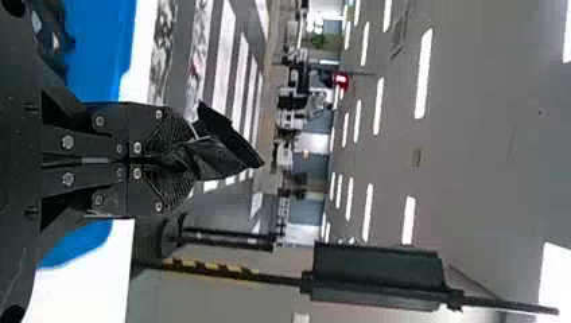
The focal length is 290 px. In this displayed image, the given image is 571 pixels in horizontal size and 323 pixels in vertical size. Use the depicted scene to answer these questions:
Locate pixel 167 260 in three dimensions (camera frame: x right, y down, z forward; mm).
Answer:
(-961, 819, 2355)

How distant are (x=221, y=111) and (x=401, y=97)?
3.07 m

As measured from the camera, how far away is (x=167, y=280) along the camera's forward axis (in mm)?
2301

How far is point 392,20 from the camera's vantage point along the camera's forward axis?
5.83 metres

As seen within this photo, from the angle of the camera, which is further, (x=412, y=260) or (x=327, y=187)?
(x=327, y=187)

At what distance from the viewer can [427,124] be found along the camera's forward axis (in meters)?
3.82

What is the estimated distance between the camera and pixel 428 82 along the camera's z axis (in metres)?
3.91

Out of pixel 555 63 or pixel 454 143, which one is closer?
pixel 555 63

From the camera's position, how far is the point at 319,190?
40.461ft

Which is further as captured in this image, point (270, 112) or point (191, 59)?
point (270, 112)

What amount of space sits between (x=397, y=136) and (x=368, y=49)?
3.89 metres

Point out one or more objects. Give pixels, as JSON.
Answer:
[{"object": "crumpled black package", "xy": [220, 148]}]

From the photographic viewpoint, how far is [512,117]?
7.556 ft

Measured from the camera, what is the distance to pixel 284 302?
2.24 metres

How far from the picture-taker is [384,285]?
1537 millimetres

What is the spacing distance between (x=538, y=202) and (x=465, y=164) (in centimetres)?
94.4

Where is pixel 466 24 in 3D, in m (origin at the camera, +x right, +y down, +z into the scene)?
(1.950, -1.461, 3.119)

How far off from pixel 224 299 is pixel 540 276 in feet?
7.27
